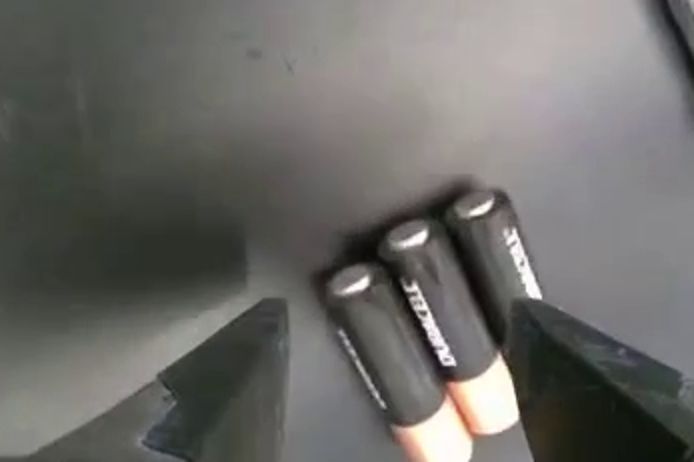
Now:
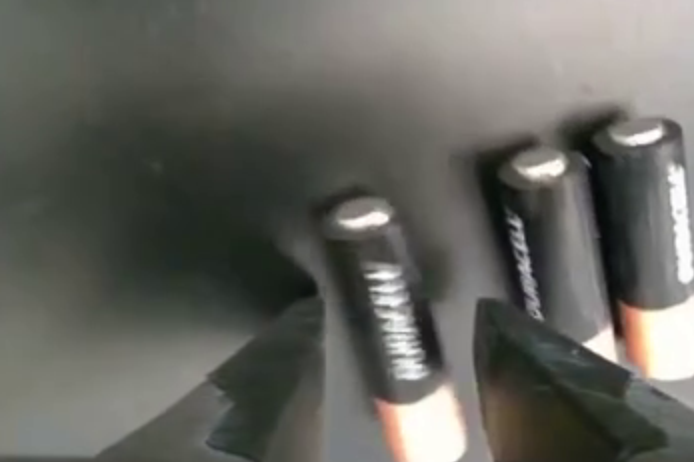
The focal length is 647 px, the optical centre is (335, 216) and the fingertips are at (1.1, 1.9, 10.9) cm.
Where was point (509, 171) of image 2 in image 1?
[384, 247]
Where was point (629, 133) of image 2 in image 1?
[469, 206]
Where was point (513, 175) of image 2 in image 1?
[387, 250]
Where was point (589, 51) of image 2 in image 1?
[421, 145]
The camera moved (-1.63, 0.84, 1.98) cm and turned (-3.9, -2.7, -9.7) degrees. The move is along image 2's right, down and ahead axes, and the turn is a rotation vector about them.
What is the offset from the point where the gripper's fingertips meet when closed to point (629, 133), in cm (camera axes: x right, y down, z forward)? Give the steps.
In image 1: (469, 206)
Lens distortion: small
With the camera's turn undone = (469, 206) rotated by (3.9, 2.7, 9.7) degrees = (505, 187)
Disparity in x = 505 - 629 = -124 px
Pixels from centre = 505 - 335 = 170 px
Depth = (focal length * move right - pixels from centre * move ahead) / disparity = (647 * (-1.63) - 170 * 1.98) / (-124) = (-1054.61 - 336.6) / (-124) = -1391.21 / (-124) = 11.2 cm
Right of the camera = (x - centre x) * depth / focal length = (629 - 335) * 11.2 / 647 = 5.1 cm
Down from the camera = (y - centre y) * depth / focal length = (133 - 216) * 11.2 / 647 = -1.4 cm
Offset = (right, down, depth) - fingertips = (5.1, -1.4, 11.2) - (1.1, 1.9, 10.9) = (4.0, -3.3, 0.3) cm
Between the fingers? no
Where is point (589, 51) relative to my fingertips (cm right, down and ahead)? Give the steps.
In image 1: (421, 145)
Lens distortion: small
With the camera's turn undone = (421, 145) rotated by (3.9, 2.7, 9.7) degrees = (468, 118)
Disparity in x = 468 - 589 = -121 px
Pixels from centre = 468 - 335 = 133 px
Depth = (focal length * move right - pixels from centre * move ahead) / disparity = (647 * (-1.63) - 133 * 1.98) / (-121) = (-1054.61 - 263.34) / (-121) = -1317.95 / (-121) = 10.9 cm
Right of the camera = (x - centre x) * depth / focal length = (589 - 335) * 10.9 / 647 = 4.3 cm
Down from the camera = (y - centre y) * depth / focal length = (51 - 216) * 10.9 / 647 = -2.8 cm
Offset = (right, down, depth) - fingertips = (4.3, -2.8, 10.9) - (1.1, 1.9, 10.9) = (3.2, -4.7, 0.0) cm
Between the fingers? no
